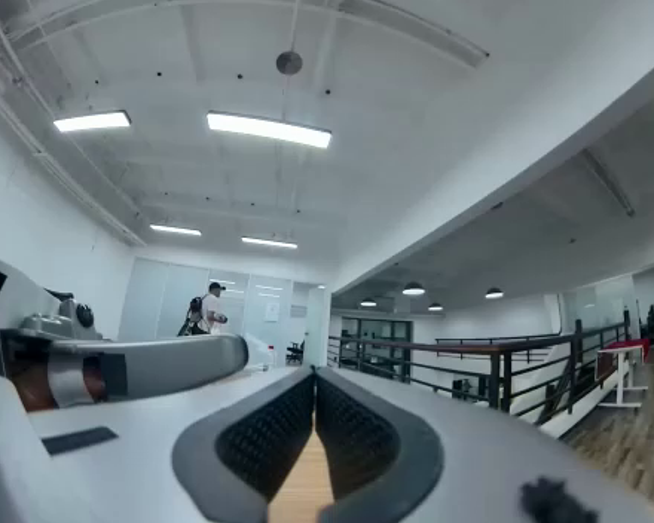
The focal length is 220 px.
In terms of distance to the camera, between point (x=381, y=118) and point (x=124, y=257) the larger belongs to point (x=124, y=257).
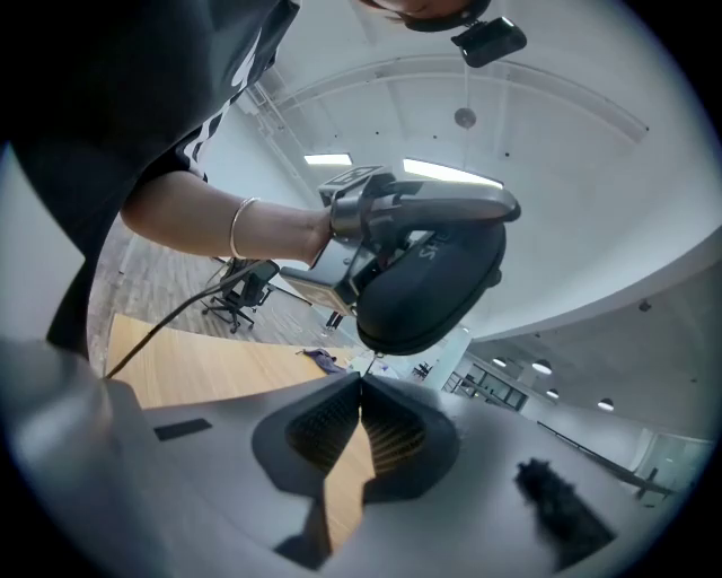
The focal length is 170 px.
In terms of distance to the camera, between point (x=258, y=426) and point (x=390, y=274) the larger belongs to point (x=390, y=274).
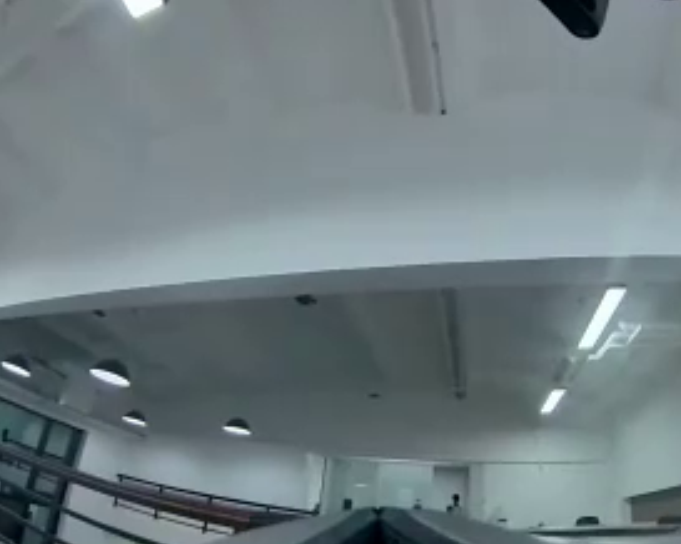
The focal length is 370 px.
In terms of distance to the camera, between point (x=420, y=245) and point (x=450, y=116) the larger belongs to point (x=450, y=116).
